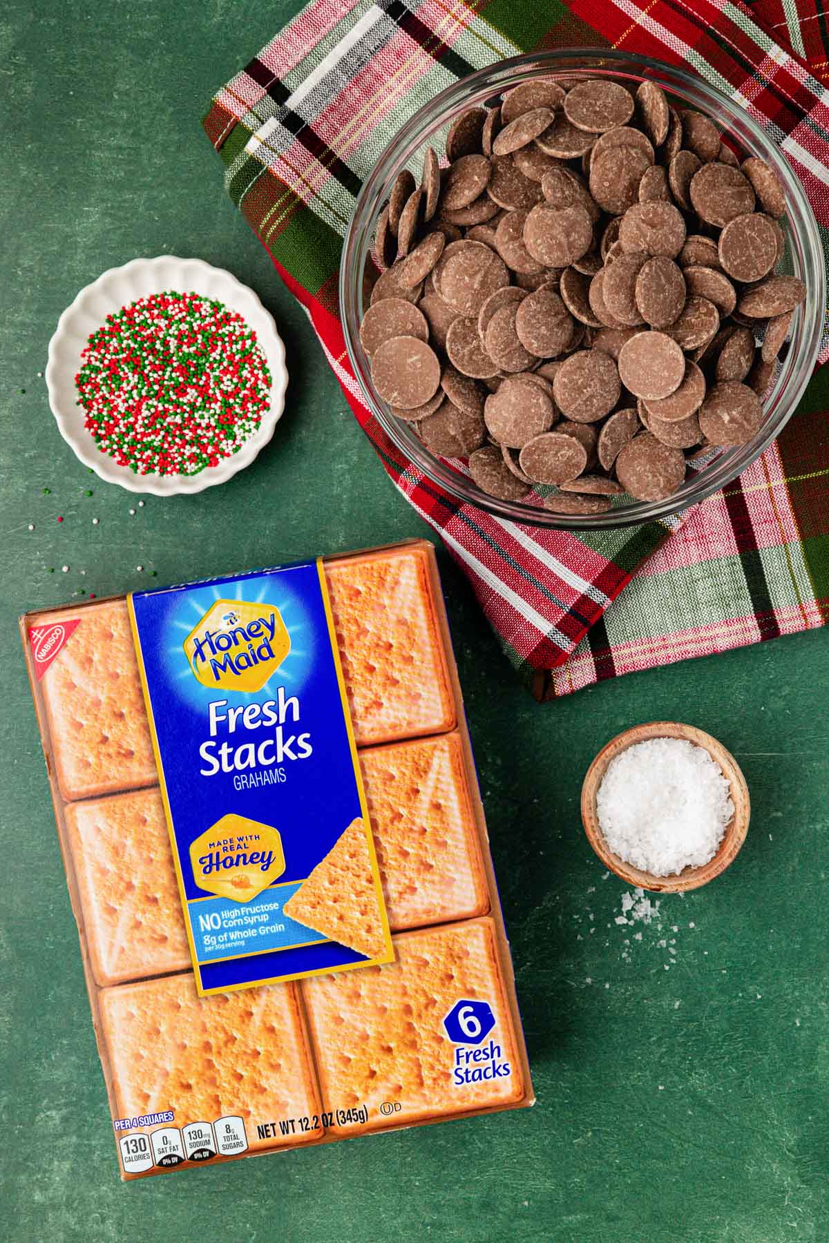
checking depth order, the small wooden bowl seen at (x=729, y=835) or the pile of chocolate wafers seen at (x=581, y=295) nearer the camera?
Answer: The pile of chocolate wafers is closer to the camera.
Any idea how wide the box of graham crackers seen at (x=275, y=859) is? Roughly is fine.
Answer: It measures about 14 centimetres.
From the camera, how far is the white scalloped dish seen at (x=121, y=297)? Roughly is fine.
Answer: 48 centimetres, roughly.
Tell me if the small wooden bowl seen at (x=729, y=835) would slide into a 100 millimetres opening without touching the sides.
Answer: yes
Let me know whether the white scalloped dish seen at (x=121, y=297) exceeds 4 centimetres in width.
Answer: yes
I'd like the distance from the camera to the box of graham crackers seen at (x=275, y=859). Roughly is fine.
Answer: Estimated at 42 centimetres.
